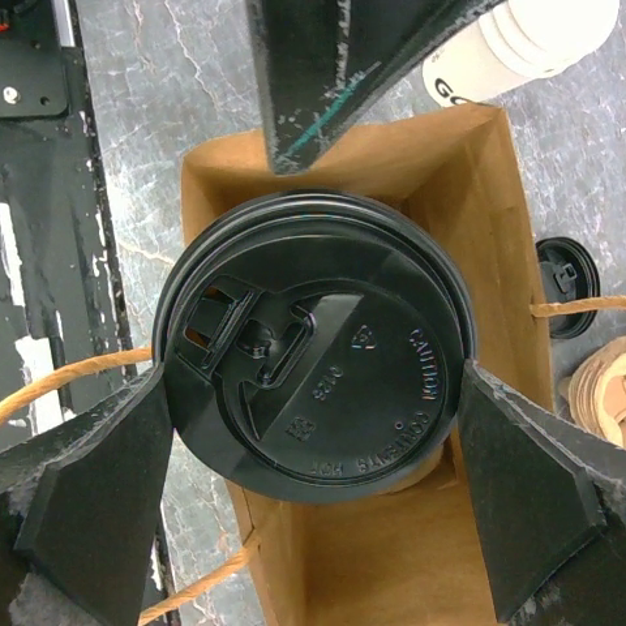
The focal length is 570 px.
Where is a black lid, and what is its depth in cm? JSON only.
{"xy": [312, 333], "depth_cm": 14.0}
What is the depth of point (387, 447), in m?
0.147
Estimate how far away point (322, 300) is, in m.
0.138
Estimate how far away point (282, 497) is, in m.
0.153
